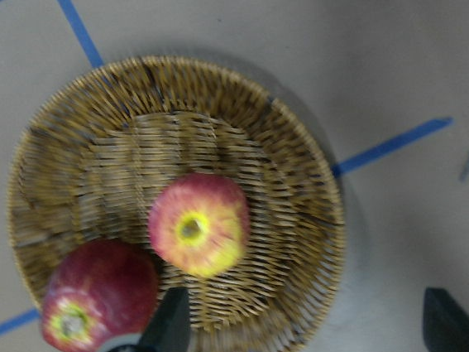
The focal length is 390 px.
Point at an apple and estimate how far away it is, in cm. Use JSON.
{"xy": [198, 217], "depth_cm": 25.7}
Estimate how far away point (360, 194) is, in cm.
31.4
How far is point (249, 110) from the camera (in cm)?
28.7
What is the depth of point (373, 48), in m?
0.289
